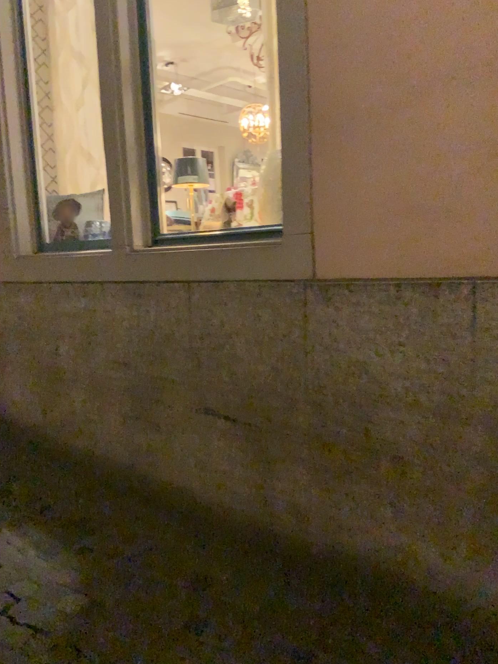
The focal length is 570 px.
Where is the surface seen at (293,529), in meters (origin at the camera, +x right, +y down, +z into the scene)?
(0.18, 0.80, 2.30)

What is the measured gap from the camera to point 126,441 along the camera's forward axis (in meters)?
2.93

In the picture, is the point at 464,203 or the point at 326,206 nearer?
the point at 464,203

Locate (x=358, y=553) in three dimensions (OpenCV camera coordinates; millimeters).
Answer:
(404, 822, 2113)

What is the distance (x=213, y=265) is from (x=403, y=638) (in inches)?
61.3

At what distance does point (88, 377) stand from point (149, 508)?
80 centimetres

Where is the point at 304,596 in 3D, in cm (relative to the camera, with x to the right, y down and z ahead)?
(20, 97, 209)

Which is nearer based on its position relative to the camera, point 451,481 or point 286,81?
point 451,481

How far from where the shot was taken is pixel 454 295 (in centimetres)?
179

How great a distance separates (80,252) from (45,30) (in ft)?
5.01

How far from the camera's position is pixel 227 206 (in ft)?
8.65

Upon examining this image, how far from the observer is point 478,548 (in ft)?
5.99

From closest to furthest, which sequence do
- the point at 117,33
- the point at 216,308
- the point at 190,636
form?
1. the point at 190,636
2. the point at 216,308
3. the point at 117,33

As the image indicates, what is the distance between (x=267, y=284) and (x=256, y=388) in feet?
1.41

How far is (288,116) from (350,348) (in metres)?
0.89

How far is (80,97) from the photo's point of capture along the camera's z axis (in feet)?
11.6

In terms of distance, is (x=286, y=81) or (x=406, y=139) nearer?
(x=406, y=139)

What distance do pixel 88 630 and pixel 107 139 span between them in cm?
217

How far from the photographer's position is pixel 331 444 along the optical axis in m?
2.14

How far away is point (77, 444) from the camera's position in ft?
10.5

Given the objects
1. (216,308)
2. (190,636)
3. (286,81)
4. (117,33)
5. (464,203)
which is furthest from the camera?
(117,33)

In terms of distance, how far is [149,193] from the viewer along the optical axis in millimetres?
2813

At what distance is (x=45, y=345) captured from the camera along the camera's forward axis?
3.31 meters
